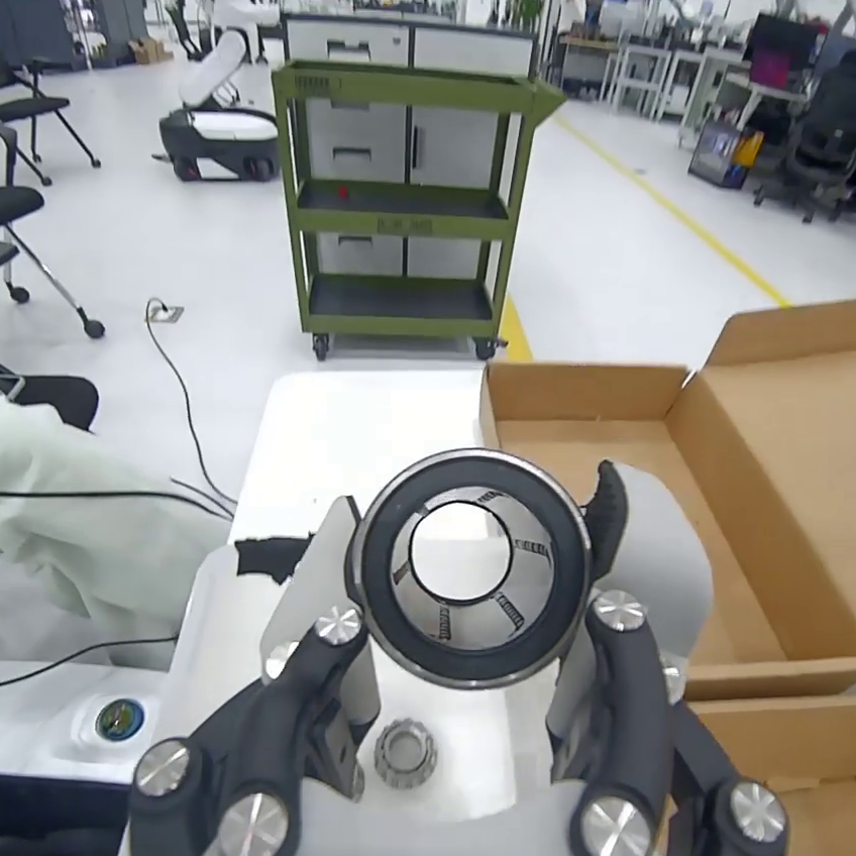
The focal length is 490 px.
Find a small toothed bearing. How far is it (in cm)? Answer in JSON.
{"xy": [406, 752], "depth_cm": 29.1}
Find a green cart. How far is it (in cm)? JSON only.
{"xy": [410, 210], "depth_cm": 140.7}
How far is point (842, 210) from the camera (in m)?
3.147
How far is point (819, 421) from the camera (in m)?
0.400
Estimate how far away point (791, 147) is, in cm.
291.6
